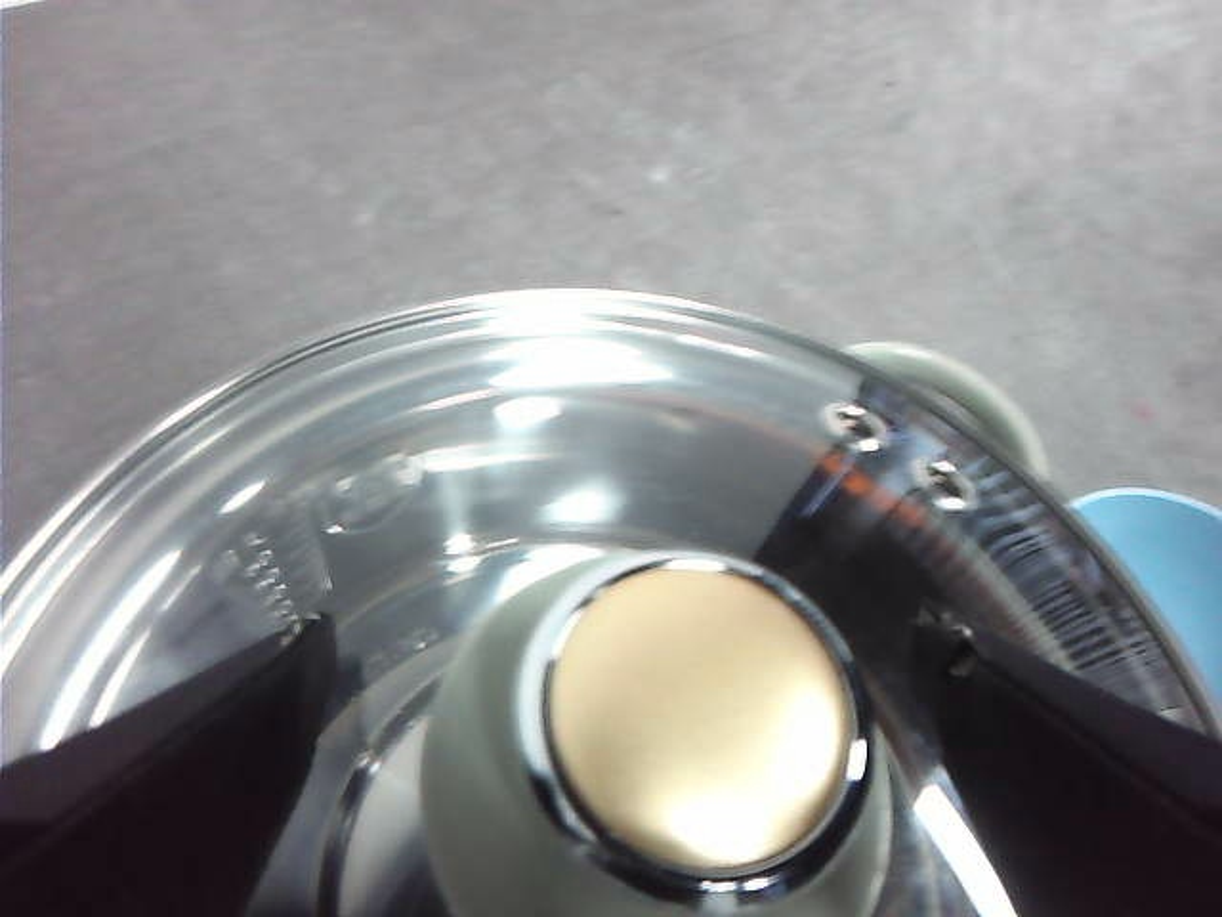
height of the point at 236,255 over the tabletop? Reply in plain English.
Measured up from the tabletop, the point at 236,255 is at 0.0 cm.
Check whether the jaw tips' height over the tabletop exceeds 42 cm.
No
